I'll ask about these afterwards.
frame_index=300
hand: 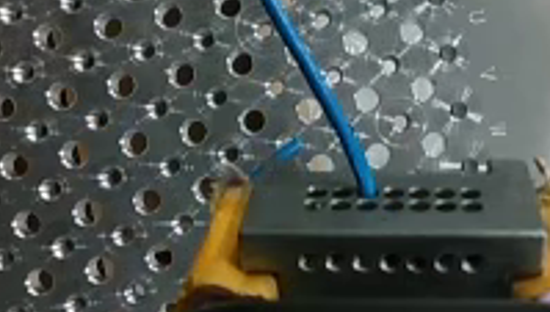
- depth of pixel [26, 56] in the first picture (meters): 0.291
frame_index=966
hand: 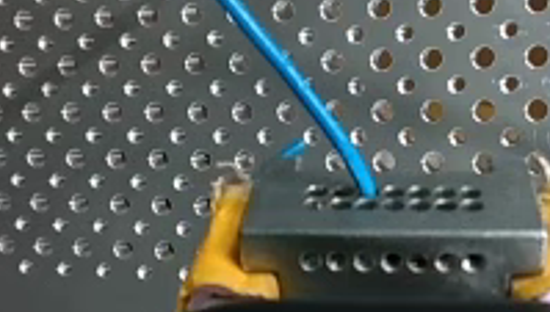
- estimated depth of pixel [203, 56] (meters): 0.349
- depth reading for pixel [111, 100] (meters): 0.368
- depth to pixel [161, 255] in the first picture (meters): 0.292
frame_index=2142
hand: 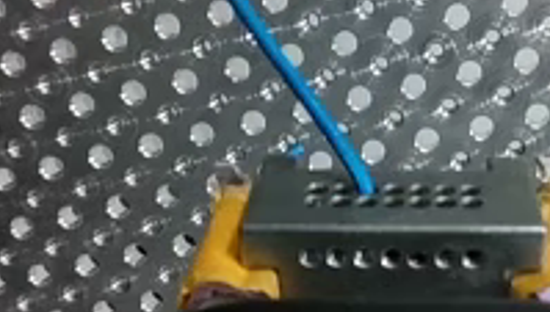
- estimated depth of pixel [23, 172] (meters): 0.333
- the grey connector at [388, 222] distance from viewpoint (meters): 0.116
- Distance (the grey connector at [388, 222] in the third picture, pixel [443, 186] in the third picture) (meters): 0.013
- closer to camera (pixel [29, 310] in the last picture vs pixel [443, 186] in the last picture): pixel [443, 186] in the last picture
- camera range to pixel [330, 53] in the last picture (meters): 0.293
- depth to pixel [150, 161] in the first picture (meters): 0.289
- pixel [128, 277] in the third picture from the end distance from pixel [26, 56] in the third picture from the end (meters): 0.081
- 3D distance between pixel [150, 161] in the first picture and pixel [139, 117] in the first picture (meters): 0.015
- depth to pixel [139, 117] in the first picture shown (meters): 0.288
